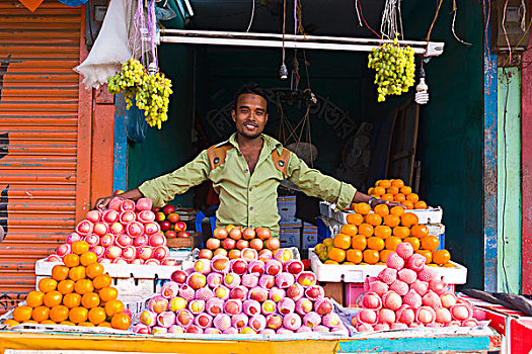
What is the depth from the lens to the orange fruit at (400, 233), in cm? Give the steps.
Edges: (392, 232), (410, 232)
Actual span across the line of sight ≈ 11.7 cm
Span in pixels = 410 − 392 = 18 px
Focal length ≈ 410 px
Distance from the camera = focal length × actual span / span in pixels = 410 × 11.7 / 18 = 266.5 cm
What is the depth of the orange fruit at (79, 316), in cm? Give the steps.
Edges: (68, 315), (87, 315)
Actual span across the line of sight ≈ 10.0 cm
Span in pixels = 87 − 68 = 19 px
Distance from the camera = focal length × actual span / span in pixels = 410 × 10.0 / 19 = 215.8 cm
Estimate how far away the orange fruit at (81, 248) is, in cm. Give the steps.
Edges: (71, 247), (89, 247)
Actual span across the line of sight ≈ 11.0 cm
Span in pixels = 89 − 71 = 18 px
Distance from the camera = focal length × actual span / span in pixels = 410 × 11.0 / 18 = 250.6 cm
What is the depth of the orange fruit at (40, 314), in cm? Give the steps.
Edges: (31, 314), (49, 314)
Actual span across the line of sight ≈ 9.0 cm
Span in pixels = 49 − 31 = 18 px
Distance from the camera = focal length × actual span / span in pixels = 410 × 9.0 / 18 = 205.0 cm
